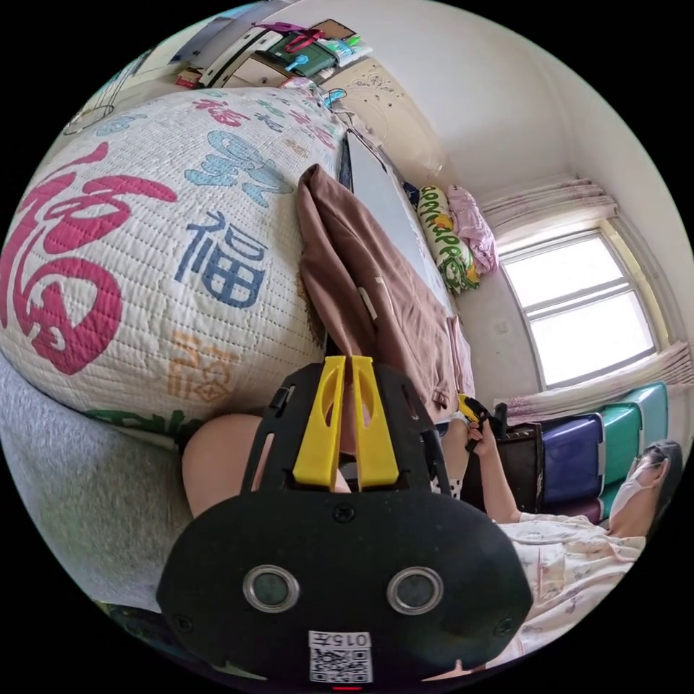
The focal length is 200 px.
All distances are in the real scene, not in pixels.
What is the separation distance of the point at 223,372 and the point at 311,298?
14.9cm

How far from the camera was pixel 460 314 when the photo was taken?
2.30 m

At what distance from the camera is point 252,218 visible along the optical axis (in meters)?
0.25

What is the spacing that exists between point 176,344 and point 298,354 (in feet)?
0.47

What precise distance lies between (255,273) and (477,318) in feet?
8.46

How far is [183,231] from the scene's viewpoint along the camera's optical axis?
15.4cm

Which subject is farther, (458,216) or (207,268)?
(458,216)

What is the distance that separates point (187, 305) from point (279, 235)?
18.9cm

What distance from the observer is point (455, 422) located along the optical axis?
2.617 feet

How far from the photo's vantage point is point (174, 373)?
16.1cm

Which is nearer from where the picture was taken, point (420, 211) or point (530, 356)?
point (530, 356)

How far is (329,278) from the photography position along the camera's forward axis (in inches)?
11.60

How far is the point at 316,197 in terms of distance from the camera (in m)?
0.34

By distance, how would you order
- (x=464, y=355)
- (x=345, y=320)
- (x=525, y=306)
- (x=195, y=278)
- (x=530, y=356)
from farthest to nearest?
(x=525, y=306) > (x=530, y=356) > (x=464, y=355) > (x=345, y=320) > (x=195, y=278)

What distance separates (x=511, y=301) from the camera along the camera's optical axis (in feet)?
6.26

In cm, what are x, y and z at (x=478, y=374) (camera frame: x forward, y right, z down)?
(196.2, 146.2, 29.6)

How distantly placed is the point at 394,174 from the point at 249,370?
303.8 cm

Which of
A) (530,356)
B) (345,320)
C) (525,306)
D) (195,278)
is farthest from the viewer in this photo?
(525,306)

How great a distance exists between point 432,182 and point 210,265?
337.7 centimetres

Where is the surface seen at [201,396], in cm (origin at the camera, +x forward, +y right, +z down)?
(20.0, -17.3, 5.8)

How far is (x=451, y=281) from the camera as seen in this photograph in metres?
2.11

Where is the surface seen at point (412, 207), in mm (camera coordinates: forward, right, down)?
(2108, 803, -1738)

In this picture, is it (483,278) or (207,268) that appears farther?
(483,278)
